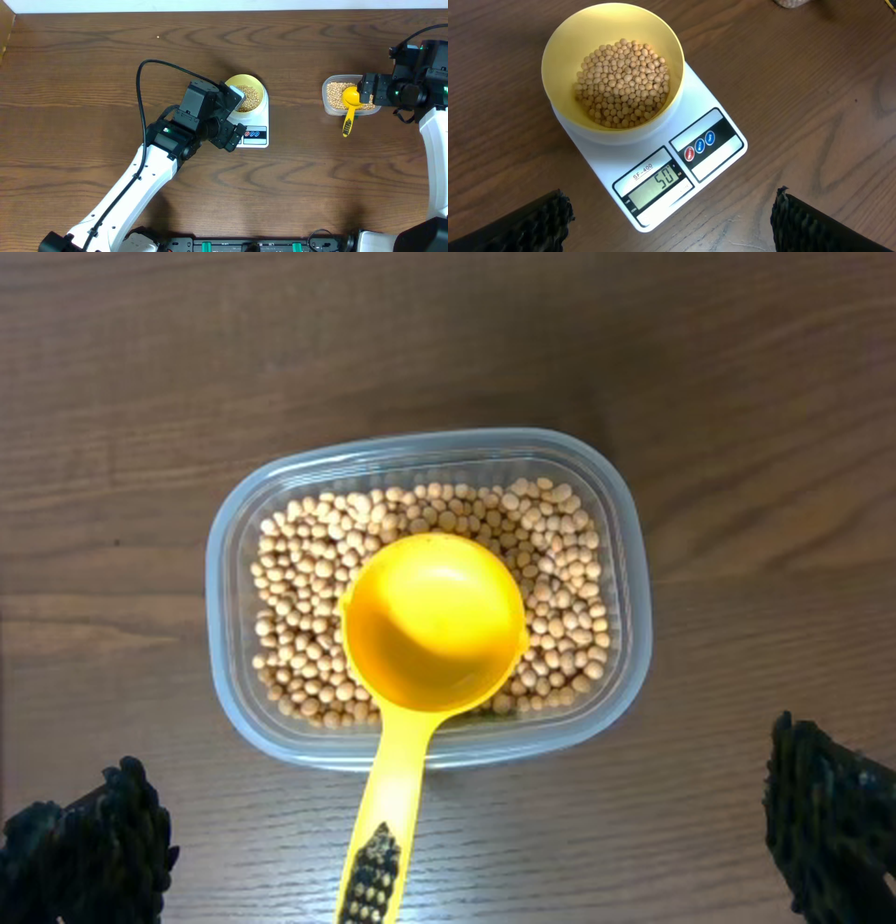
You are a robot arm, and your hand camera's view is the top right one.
fingers to the scale seen at (693, 106) forward along the gripper's axis:
6.5 in
hand lateral shift for the scale seen at (693, 106):
0.9 in right
